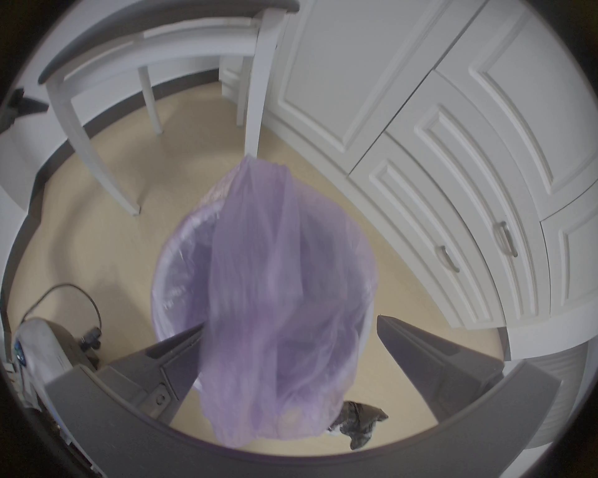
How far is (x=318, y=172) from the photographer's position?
562mm

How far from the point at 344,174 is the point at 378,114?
0.711 feet

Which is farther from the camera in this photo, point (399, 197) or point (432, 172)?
point (399, 197)

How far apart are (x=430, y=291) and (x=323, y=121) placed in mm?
705

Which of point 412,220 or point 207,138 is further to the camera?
point 207,138

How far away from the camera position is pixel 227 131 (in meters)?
0.523

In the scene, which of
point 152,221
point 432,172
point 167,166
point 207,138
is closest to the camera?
point 432,172

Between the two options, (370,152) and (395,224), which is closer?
(370,152)

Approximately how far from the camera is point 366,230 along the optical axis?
52.7cm

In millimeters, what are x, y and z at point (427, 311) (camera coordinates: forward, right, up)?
(486, 494, -279)

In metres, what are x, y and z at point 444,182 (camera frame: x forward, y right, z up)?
(0.282, 0.336, 0.132)

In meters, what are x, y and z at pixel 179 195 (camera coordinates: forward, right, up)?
(0.386, -0.339, 0.125)

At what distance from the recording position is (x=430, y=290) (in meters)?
0.501

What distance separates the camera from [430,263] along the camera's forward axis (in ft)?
1.424

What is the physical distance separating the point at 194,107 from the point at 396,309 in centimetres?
115.8

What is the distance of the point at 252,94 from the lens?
0.606ft

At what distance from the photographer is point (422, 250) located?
434 millimetres

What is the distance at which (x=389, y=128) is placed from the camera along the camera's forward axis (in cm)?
30.3

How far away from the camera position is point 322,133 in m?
0.440

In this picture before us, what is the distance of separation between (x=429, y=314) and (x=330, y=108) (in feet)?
2.570

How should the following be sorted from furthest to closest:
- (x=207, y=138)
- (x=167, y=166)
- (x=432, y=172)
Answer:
(x=207, y=138) → (x=167, y=166) → (x=432, y=172)

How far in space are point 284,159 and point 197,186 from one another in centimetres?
30.4

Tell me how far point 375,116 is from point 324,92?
16.1cm
